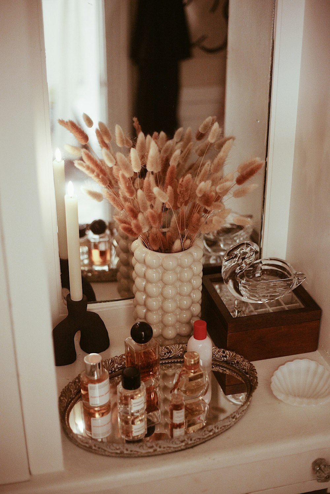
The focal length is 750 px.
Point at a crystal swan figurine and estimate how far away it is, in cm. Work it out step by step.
Position in the image: (256, 274)
Endpoints: (222, 263), (296, 286)
Size in the image = √((296 − 222)² + (286 − 263)²) = 77 px
Real size ≈ 14.6 cm
Depth = focal length × real size ÷ size in the image = 750 × 14.6 ÷ 77 = 142.2 cm
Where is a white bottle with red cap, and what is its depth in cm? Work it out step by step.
Position in the image: (202, 349)
Endpoints: (198, 320), (209, 402)
Size in the image = √((209 − 198)² + (402 − 320)²) = 83 px
Real size ≈ 14.4 cm
Depth = focal length × real size ÷ size in the image = 750 × 14.4 ÷ 83 = 130.1 cm
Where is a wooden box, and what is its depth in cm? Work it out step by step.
Position in the image: (260, 325)
Endpoints: (201, 316), (318, 332)
Size in the image = √((318 − 201)² + (332 − 316)²) = 118 px
Real size ≈ 21.7 cm
Depth = focal length × real size ÷ size in the image = 750 × 21.7 ÷ 118 = 137.9 cm
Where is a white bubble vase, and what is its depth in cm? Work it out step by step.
Position in the image: (168, 290)
Endpoints: (164, 254), (172, 341)
Size in the image = √((172 − 164)² + (341 − 254)²) = 87 px
Real size ≈ 15.9 cm
Depth = focal length × real size ÷ size in the image = 750 × 15.9 ÷ 87 = 137.1 cm
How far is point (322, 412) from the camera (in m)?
1.26
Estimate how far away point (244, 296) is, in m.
1.38
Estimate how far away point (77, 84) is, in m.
1.31
